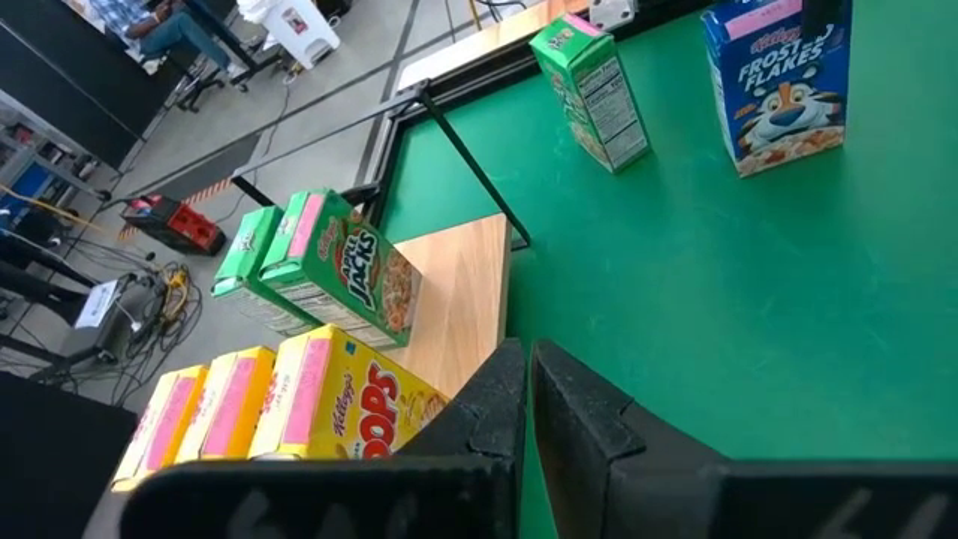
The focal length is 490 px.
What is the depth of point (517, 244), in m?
0.452
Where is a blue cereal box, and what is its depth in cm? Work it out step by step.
Position in the image: (780, 69)
Opposite edges: (714, 88), (846, 88)
Apparent size = 846 - 714 = 132 px
Actual size ≈ 8.2 cm
Distance from the camera = focal length * actual size / apparent size = 490 * 8.2 / 132 = 30.4 cm
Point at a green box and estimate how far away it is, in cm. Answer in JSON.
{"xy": [241, 291], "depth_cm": 33.6}
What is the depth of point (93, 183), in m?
4.577
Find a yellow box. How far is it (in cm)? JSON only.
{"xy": [217, 439], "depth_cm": 24.9}
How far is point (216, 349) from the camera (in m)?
2.220
